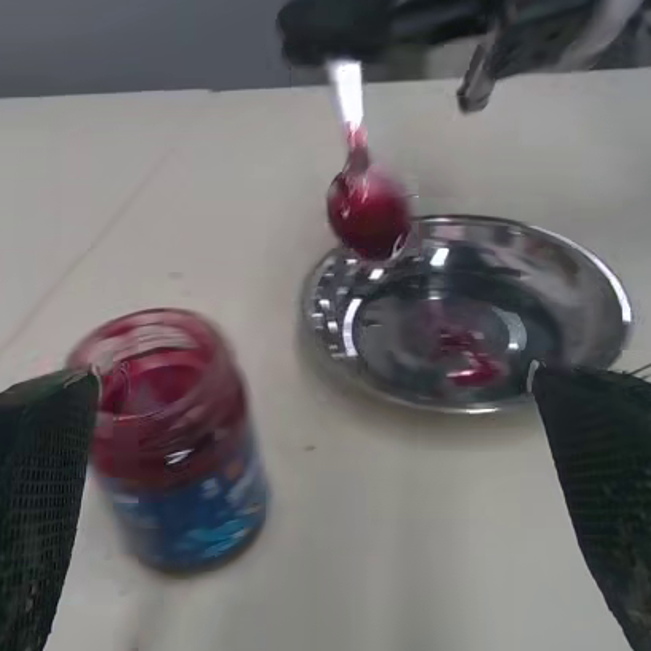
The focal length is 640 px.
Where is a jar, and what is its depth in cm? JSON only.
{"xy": [174, 436], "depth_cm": 17.9}
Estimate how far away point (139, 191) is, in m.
0.464
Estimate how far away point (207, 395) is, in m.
0.183
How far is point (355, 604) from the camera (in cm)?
20.6
